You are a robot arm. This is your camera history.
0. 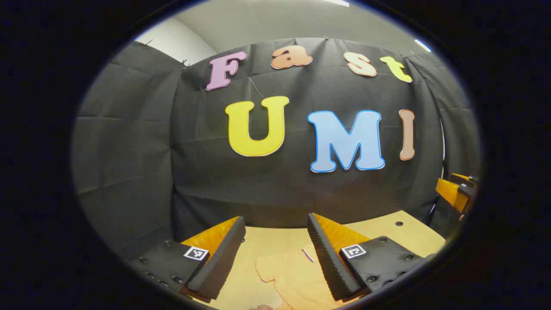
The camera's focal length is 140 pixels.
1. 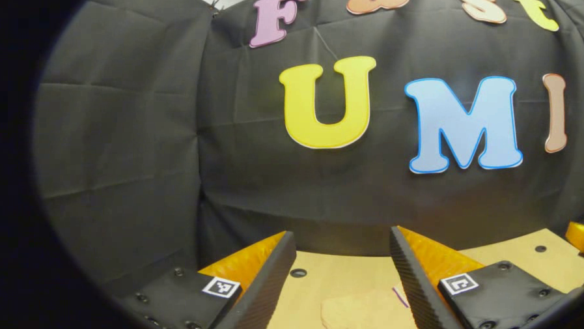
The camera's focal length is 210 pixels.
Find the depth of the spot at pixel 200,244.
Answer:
99.5 centimetres.
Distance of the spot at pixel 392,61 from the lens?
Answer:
60.2 centimetres.
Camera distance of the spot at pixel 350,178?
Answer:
70.1 centimetres.
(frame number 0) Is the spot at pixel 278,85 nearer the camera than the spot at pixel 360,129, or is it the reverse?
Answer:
The spot at pixel 360,129.
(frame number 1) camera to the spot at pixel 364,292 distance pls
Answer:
50.7 centimetres.
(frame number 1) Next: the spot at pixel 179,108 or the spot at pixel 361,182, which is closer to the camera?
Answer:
The spot at pixel 361,182.
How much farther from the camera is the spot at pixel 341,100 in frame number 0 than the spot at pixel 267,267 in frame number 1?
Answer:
54.5 centimetres.
